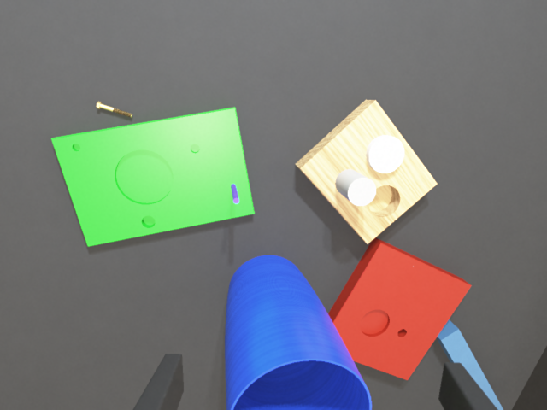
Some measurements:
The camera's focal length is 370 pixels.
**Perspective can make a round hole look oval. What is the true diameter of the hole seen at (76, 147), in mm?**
6

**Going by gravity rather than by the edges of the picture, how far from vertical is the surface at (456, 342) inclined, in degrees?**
90

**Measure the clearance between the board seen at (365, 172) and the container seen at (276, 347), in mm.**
57

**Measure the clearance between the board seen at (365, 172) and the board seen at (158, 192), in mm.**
40

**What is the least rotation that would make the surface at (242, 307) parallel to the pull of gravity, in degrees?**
2

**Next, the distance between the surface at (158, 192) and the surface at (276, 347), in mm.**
154

